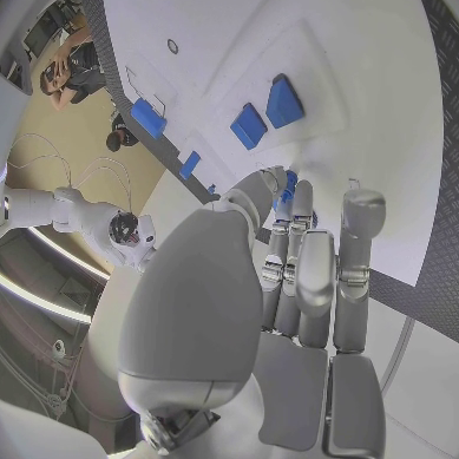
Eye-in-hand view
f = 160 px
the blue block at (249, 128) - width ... 2.0 cm.
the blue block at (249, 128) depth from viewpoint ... 10.3 cm.
